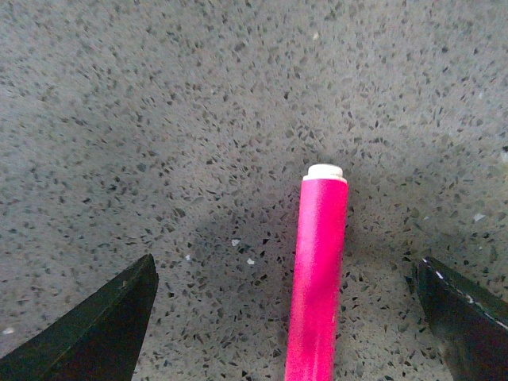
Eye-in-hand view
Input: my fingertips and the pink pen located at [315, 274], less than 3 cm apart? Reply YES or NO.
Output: YES
